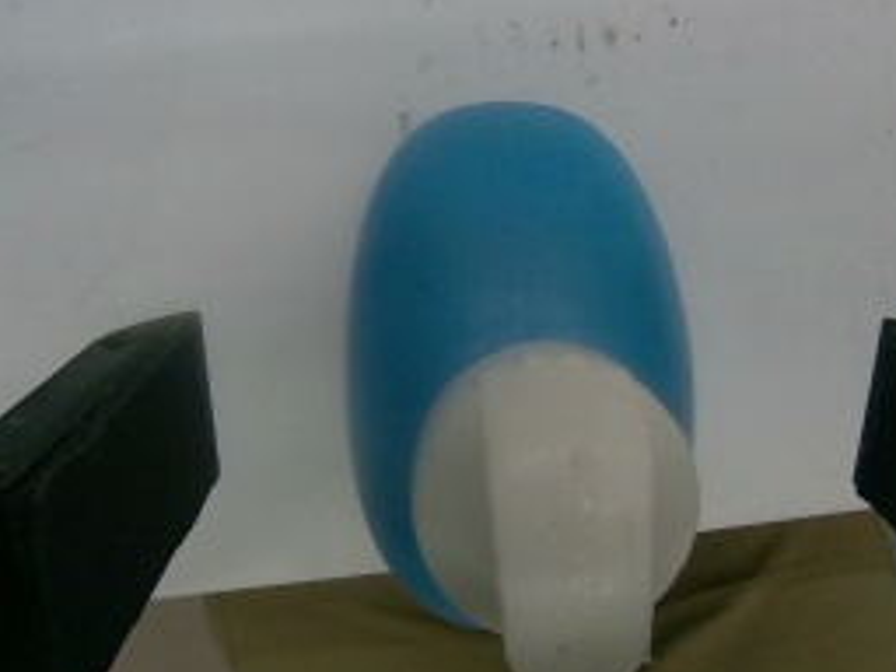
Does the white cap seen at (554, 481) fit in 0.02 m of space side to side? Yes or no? no
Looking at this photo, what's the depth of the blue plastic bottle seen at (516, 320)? about 9.9 cm
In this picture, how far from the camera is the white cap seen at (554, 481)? about 7.9 cm
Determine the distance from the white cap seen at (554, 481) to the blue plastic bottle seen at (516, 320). about 2.5 cm
